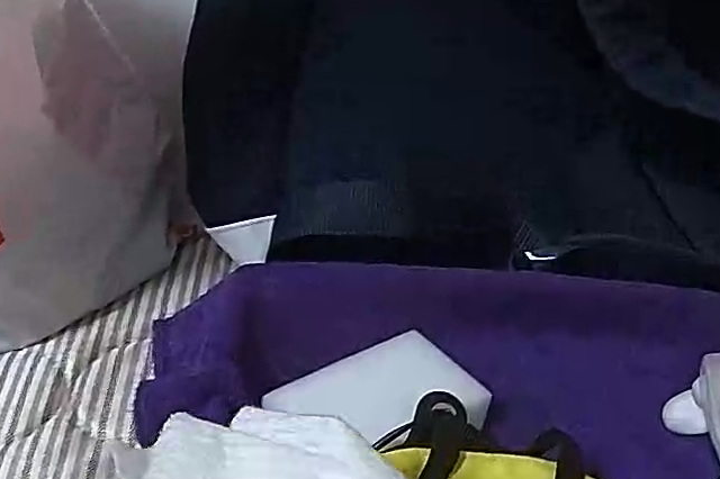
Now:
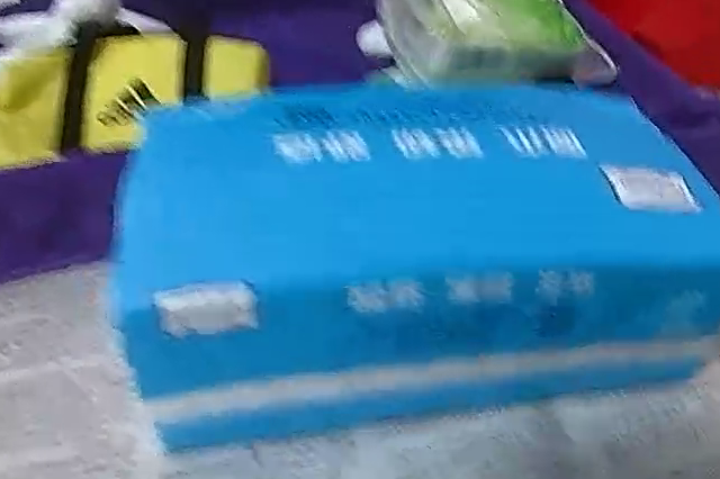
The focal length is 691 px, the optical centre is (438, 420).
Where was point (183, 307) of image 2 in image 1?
out of view
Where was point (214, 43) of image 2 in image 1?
out of view
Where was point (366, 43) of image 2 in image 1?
[673, 420]
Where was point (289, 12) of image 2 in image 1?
[582, 340]
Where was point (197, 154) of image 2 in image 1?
out of view
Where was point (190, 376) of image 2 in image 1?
out of view
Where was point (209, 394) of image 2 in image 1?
out of view
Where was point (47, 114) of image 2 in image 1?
out of view
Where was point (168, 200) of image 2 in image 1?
out of view
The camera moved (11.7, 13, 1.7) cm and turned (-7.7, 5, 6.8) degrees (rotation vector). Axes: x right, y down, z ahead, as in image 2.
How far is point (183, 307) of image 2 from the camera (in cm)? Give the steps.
Match in image 1: out of view, so can't triangulate
Estimated depth ≈ 12.8 cm
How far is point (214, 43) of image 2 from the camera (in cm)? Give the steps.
Match in image 1: out of view, so can't triangulate
Estimated depth ≈ 22.4 cm
